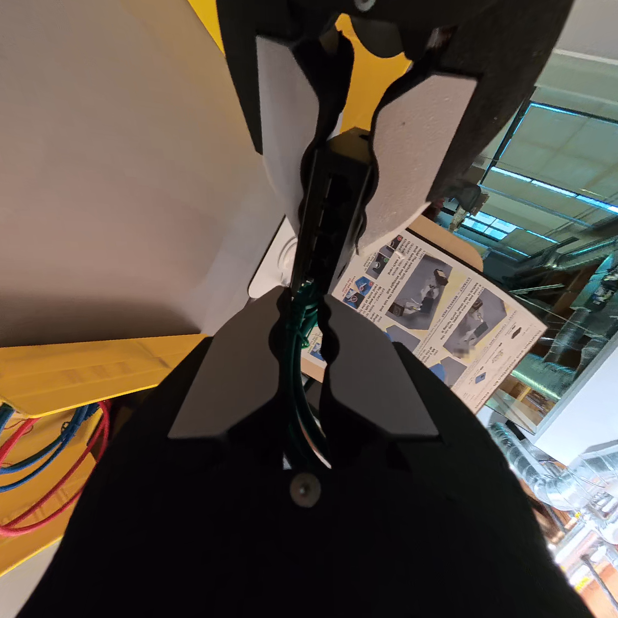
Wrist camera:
(1) Length of the straight line joining the switch at <331, 207> and the spot at pixel <572, 582>? [centimetres] Format: JSON
Solution: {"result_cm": 351}
(2) What's the camera depth reading for the spot at pixel <572, 582>? [centimetres] Format: JSON
Solution: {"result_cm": 200}
(3) Please determine how far apart the spot at pixel <212, 133> and the spot at pixel <311, 134> are. [centimetres] Format: JSON
Solution: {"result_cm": 25}
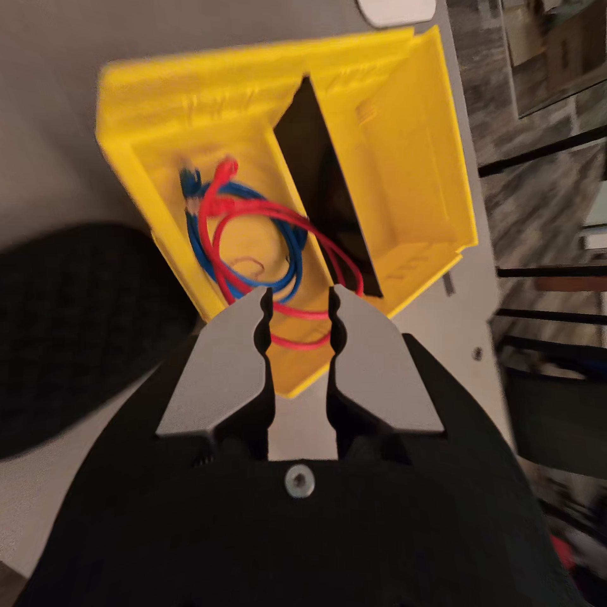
(4) Length of the straight line joining the black divider at <325, 184> and the spot at pixel <235, 52>? [centimetres] Format: JSON
Solution: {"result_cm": 11}
(5) What's the camera depth reading for the black divider at <325, 184>? [centimetres] Format: JSON
Solution: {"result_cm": 24}
(6) Please determine how far apart the yellow bin at <417, 170> and the spot at pixel <484, 182> are. [centimetres] Format: JSON
Solution: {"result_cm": 207}
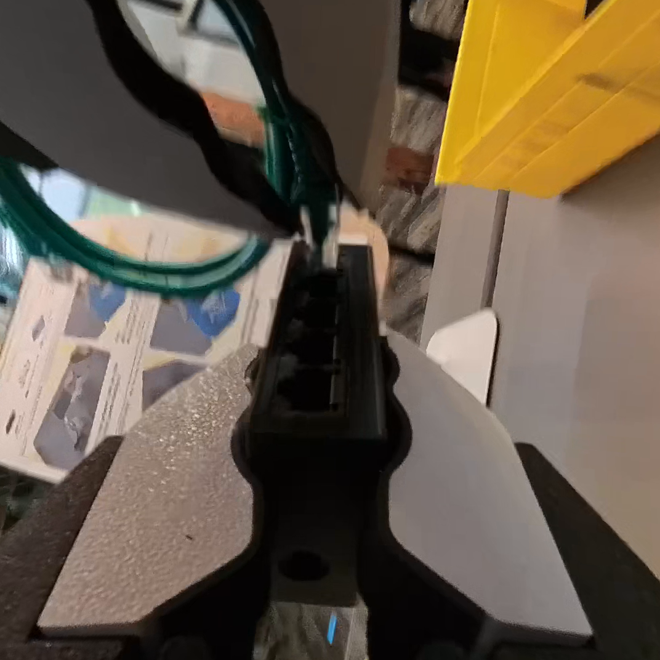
(7) Length of the straight line joining the spot at pixel <316, 223> and the black box-shaped switch at <322, 367>? [centimetres] Format: JSON
Solution: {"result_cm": 4}
(8) What's the camera depth reading for the spot at pixel <208, 56>? [centimetres] Format: JSON
Solution: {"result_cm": 512}
(9) Please determine how far apart the spot at pixel <655, 2> and the spot at pixel <183, 604> are. [centimetres] Format: JSON
Solution: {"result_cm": 32}
